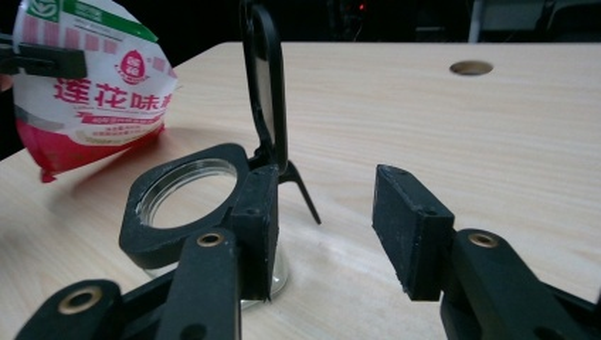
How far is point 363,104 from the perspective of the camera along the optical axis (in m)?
0.37

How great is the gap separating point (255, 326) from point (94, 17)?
0.860 feet

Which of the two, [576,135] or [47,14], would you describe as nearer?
[47,14]

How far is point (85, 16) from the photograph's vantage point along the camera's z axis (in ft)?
0.79

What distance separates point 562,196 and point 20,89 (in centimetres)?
42.6

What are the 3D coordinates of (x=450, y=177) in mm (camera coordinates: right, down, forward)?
(123, 7, 251)

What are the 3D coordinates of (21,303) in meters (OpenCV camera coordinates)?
(-0.216, 0.104, 0.238)

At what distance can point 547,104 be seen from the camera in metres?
0.30

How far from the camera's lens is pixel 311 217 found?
248 millimetres

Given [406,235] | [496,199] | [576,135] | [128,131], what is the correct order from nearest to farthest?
[406,235], [496,199], [576,135], [128,131]

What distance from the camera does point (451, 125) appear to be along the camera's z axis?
1.002 feet

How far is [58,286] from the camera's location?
245mm

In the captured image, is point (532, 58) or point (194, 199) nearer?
point (194, 199)

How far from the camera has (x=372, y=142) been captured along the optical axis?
1.015 ft

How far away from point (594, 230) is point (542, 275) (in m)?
0.05

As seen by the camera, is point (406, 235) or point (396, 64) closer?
point (406, 235)

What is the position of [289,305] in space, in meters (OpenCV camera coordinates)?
(-0.006, 0.086, 0.194)

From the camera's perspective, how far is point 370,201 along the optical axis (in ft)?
0.81

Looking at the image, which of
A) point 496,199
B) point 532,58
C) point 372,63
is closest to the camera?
point 496,199

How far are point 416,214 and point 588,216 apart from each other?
0.681 ft

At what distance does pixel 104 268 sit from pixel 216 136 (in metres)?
0.19

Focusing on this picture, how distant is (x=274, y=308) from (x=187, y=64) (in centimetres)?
58.2

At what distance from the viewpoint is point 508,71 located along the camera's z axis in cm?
36.5
